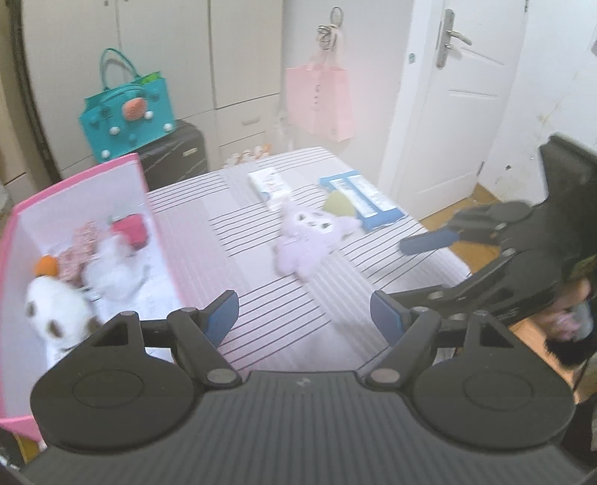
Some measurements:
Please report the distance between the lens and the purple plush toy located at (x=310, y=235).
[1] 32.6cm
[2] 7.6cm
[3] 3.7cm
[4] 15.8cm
1
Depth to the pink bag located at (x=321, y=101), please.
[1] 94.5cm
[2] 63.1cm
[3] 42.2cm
1
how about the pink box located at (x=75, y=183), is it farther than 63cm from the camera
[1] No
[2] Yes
1
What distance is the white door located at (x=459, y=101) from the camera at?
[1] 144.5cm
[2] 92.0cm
2
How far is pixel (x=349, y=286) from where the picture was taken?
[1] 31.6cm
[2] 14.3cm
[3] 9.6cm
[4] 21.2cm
1
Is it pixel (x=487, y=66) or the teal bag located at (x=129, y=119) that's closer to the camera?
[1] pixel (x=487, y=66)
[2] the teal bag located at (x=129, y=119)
2
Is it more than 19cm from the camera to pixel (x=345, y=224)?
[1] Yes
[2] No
1
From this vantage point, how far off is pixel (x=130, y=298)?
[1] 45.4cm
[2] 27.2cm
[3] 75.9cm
2
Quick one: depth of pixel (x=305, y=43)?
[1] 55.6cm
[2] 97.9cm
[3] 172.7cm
2
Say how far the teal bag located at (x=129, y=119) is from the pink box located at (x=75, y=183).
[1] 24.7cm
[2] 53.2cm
2
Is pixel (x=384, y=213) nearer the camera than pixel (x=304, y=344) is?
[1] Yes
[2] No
2
